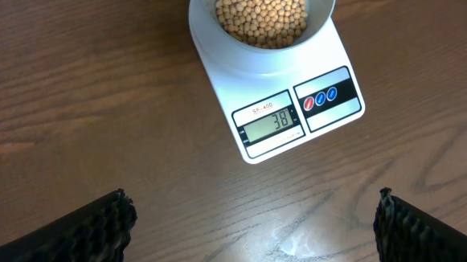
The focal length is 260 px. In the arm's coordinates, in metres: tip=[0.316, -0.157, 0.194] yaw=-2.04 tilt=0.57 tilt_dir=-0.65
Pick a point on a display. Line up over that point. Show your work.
Display: at (276, 120)
Going straight down, the gripper lands at: (235, 165)
Offset right in the picture ≈ 0.043 m
Offset up in the picture ≈ 0.050 m
Picture right, in the arm's axes = (cos(yaw), sin(yaw)) = (cos(-2.04), sin(-2.04)) = (-0.452, -0.892)
Picture up, in the arm's axes = (-sin(yaw), cos(yaw)) = (0.892, -0.452)
Move = offset right × picture right + offset up × picture up = 0.043 × (-0.452, -0.892) + 0.050 × (0.892, -0.452) = (0.025, -0.061) m
New position = tip + move = (0.316, -0.157) + (0.025, -0.061) = (0.341, -0.218) m
Length of the move = √(0.025² + (-0.061)²) = 0.066 m
Lined up before moving (within 0.02 m)? 0.066 ≥ 0.02, so no
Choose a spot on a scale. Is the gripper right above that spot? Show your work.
Scale: at (288, 89)
Going straight down, the gripper lands at: (235, 165)
Offset right in the picture ≈ 0.054 m
Offset up in the picture ≈ 0.083 m
Picture right, in the arm's axes = (cos(yaw), sin(yaw)) = (cos(-2.04), sin(-2.04)) = (-0.452, -0.892)
Picture up, in the arm's axes = (-sin(yaw), cos(yaw)) = (0.892, -0.452)
Move = offset right × picture right + offset up × picture up = 0.054 × (-0.452, -0.892) + 0.083 × (0.892, -0.452) = (0.050, -0.086) m
New position = tip + move = (0.316, -0.157) + (0.050, -0.086) = (0.366, -0.243) m
Length of the move = √(0.050² + (-0.086)²) = 0.099 m
Lined up (within 0.02 m)? 0.099 ≥ 0.02, so no
